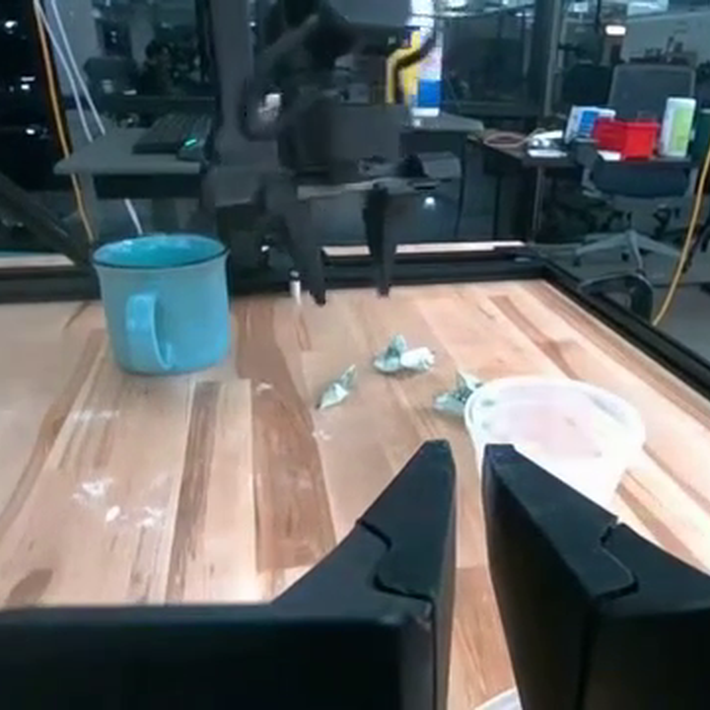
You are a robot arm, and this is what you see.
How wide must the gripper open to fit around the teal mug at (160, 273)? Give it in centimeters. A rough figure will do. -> 9 cm
